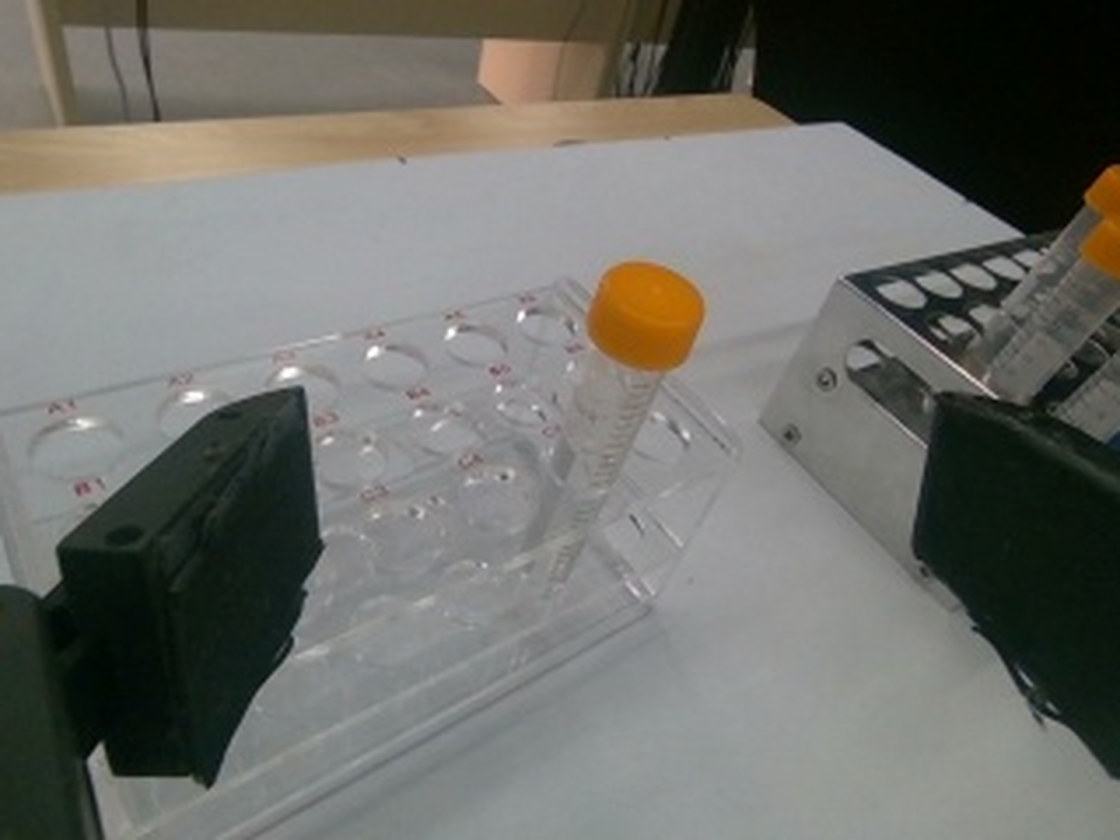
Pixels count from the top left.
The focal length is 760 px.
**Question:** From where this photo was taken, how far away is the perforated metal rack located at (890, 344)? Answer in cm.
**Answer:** 25.9

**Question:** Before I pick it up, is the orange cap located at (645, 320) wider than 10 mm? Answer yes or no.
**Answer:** yes

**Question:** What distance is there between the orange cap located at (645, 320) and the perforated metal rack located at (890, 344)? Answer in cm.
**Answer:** 15.7

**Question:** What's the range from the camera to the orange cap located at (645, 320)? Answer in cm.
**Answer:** 13.9

